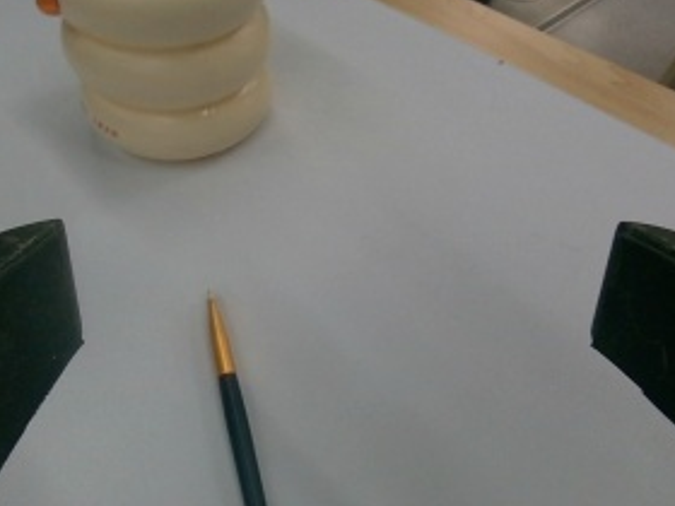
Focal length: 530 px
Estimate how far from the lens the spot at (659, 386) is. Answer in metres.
0.08 metres.

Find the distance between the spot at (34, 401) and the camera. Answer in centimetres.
7 centimetres.

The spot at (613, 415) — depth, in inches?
8 inches.

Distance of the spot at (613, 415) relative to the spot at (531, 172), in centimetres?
14 centimetres.

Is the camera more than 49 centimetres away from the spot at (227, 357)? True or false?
False.

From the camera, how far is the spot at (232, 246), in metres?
0.24 metres.

